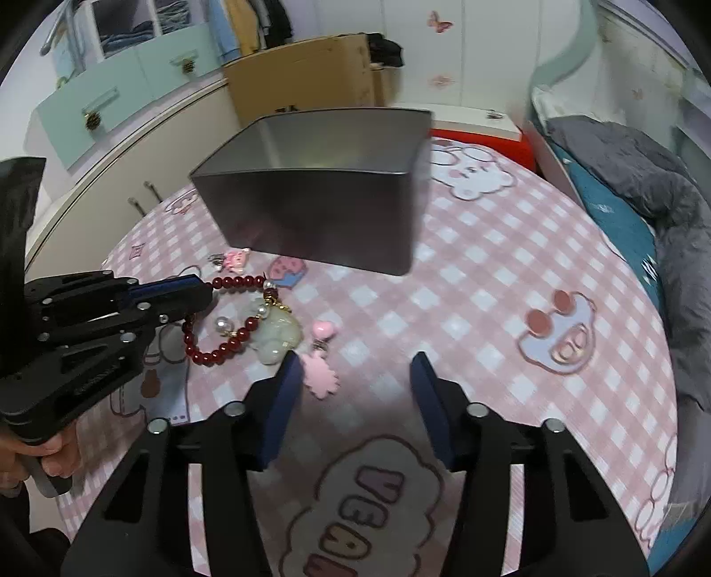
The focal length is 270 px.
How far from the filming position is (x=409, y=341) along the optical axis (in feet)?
0.44

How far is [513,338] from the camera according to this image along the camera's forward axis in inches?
4.93

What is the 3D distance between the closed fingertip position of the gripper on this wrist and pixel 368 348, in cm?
1.1

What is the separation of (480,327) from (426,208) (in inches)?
3.73

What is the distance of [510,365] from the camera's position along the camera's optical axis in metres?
0.12

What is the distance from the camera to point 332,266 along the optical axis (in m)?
0.17

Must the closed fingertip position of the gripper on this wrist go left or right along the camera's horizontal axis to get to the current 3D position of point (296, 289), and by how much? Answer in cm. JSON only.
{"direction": "left", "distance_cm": 3.6}

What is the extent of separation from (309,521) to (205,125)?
1.00 metres

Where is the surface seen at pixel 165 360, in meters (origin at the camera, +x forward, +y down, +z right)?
(0.144, 0.046, -0.123)

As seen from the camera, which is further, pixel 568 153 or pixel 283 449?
pixel 568 153

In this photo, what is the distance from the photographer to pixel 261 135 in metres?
0.16

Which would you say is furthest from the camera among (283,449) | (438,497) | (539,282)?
(539,282)

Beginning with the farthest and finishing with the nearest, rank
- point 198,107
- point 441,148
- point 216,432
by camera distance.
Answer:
point 198,107, point 441,148, point 216,432

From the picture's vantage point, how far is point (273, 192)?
13.4 cm

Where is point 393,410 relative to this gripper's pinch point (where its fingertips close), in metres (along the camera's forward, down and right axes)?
(-0.014, 0.018, 0.017)

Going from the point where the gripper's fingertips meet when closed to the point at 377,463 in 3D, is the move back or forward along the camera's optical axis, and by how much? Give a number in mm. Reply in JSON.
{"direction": "back", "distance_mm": 27}

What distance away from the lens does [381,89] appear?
0.94 m

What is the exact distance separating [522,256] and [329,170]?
13.1 cm

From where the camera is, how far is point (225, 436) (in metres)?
0.06

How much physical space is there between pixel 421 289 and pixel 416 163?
0.228 ft

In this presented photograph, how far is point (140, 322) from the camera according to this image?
10.0 cm

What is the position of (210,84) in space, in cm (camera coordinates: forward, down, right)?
(71.6, -79.0, -55.1)

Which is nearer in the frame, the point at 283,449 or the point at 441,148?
the point at 283,449

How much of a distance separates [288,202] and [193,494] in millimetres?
167

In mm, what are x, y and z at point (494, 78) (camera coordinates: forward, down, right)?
(942, -1077, 713)

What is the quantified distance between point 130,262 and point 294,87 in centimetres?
77.2

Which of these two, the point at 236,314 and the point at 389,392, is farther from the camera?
the point at 236,314
